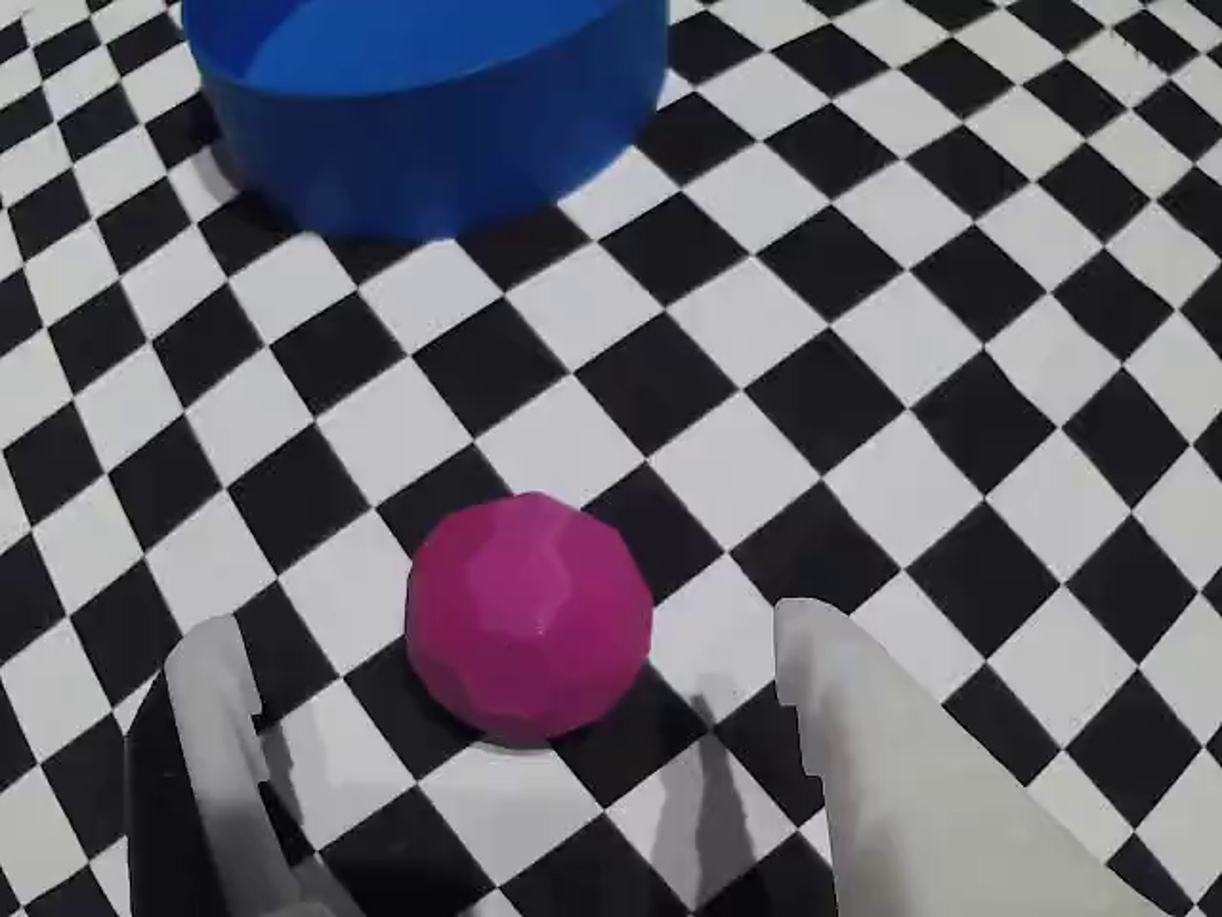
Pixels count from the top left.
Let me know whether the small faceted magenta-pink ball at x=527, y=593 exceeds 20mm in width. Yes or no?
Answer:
Yes
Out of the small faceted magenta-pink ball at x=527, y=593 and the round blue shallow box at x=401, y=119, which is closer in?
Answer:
The small faceted magenta-pink ball
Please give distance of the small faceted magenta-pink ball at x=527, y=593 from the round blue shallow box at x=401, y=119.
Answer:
About 82mm
